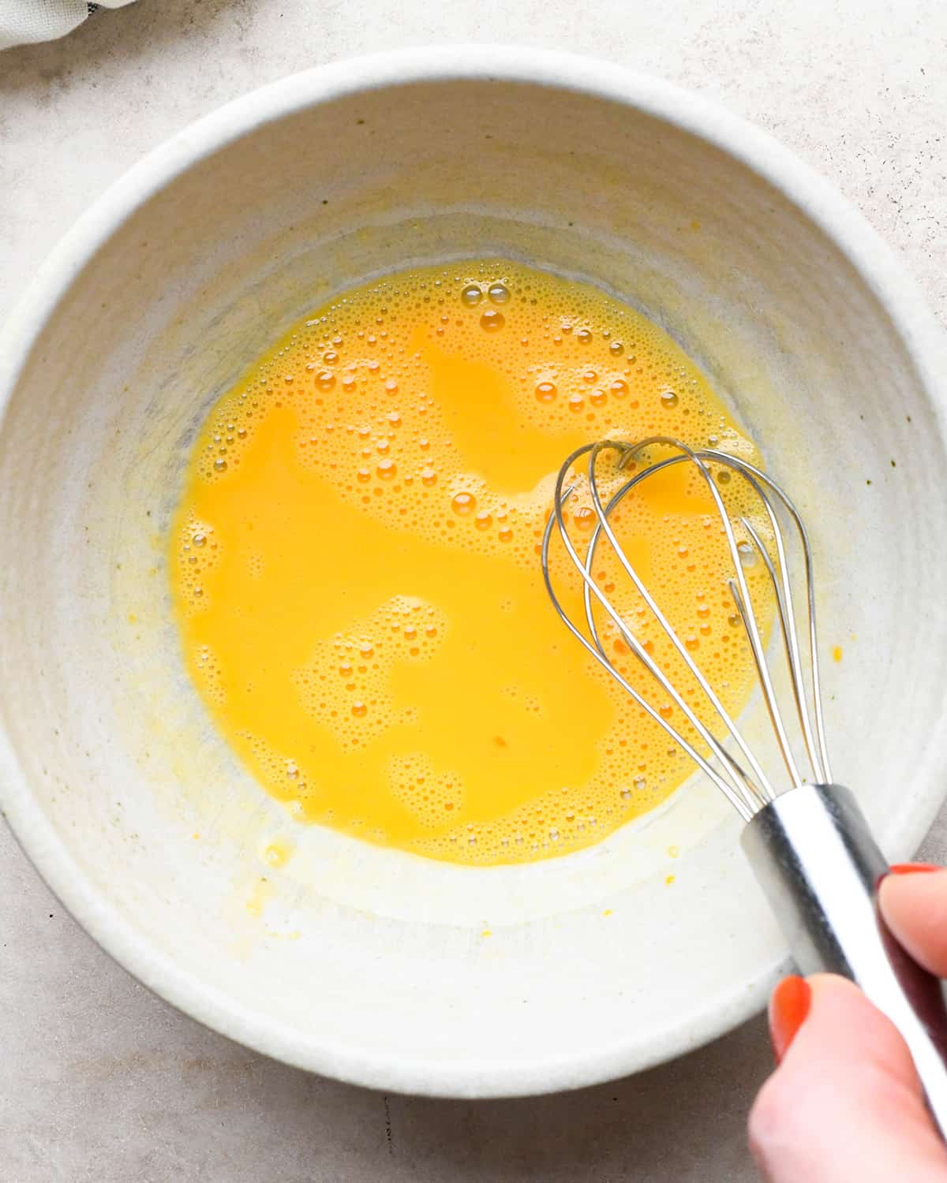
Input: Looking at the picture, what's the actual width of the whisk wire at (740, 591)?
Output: 42 mm.
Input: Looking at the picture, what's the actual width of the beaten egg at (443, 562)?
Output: 115 mm.
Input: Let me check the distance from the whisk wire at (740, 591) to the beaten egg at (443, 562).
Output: 57 mm.
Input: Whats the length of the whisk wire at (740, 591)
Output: 69 mm.
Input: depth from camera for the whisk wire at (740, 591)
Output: 306 mm.
